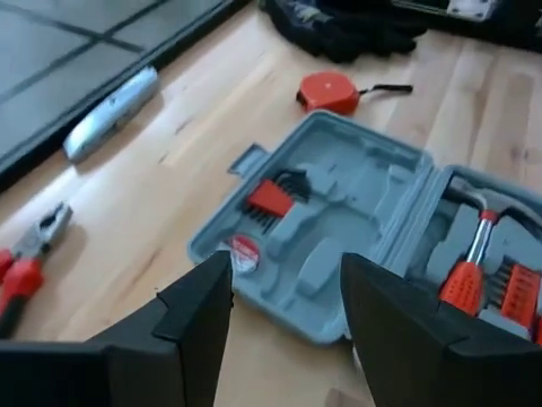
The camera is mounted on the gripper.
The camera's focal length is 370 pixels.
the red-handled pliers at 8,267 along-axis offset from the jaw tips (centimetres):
14.1
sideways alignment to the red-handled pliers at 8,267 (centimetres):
19.1 left
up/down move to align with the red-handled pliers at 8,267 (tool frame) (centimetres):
7.9 down
